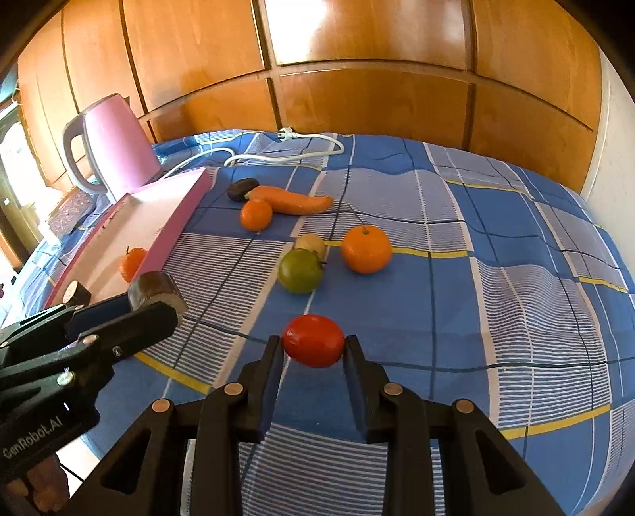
<question>Measured from the camera, is the orange at (367, 249) closer or farther than the red tomato at (312, 339)?
[A] closer [B] farther</question>
<answer>[B]</answer>
<question>vertically in the picture, does the orange at (367, 249) go down or up to reach the red tomato at (312, 339)?
[A] up [B] down</question>
<answer>[B]</answer>
<question>Destination is the carrot at (289, 203). Moving the red tomato at (312, 339) there: closer to the camera or farther from the camera?
[A] closer [B] farther</question>
<answer>[B]</answer>
<question>To drag the red tomato at (312, 339) across to the carrot at (289, 203), does it go up or down in the image?
[A] up [B] down</question>
<answer>[A]</answer>
<question>Is the measured width of the orange at (367, 249) above 20mm?
[A] Yes [B] No</question>
<answer>[A]</answer>
